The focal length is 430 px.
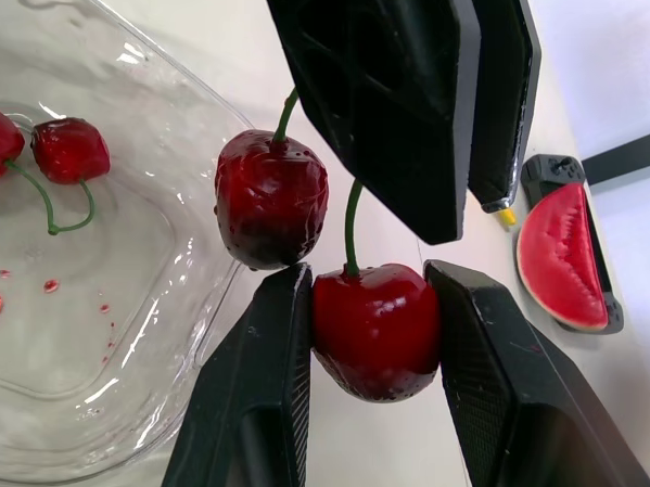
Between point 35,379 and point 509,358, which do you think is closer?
point 509,358

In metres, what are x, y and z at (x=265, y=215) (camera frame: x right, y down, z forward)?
(-0.012, -0.006, 0.089)

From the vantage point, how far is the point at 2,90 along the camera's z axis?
189 mm

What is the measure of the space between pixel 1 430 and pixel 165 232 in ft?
0.339

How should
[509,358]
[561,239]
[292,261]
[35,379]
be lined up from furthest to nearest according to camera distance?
[561,239] > [35,379] > [292,261] > [509,358]

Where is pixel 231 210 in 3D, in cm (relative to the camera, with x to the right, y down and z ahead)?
(-2.0, -0.7, 9.2)

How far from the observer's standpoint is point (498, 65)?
2.75 inches

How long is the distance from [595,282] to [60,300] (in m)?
0.418

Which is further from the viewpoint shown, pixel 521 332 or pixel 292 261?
pixel 292 261

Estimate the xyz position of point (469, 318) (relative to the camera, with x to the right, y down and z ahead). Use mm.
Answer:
(24, 12, 70)

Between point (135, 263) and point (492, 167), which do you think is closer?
point (492, 167)

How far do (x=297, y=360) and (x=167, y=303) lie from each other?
16.4 centimetres

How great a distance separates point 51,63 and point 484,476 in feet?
0.796

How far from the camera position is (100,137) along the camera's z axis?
7.70 inches

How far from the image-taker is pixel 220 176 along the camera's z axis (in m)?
0.095

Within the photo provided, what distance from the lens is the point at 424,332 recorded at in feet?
0.262

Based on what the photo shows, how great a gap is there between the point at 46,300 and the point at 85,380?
37 mm

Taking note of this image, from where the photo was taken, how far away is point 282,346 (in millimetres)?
65

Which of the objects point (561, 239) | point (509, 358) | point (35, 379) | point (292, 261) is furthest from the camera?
point (561, 239)

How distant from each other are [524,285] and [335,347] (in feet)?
1.272

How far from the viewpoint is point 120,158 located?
0.697 ft

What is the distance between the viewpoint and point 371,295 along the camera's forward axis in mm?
81

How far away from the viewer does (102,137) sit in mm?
210
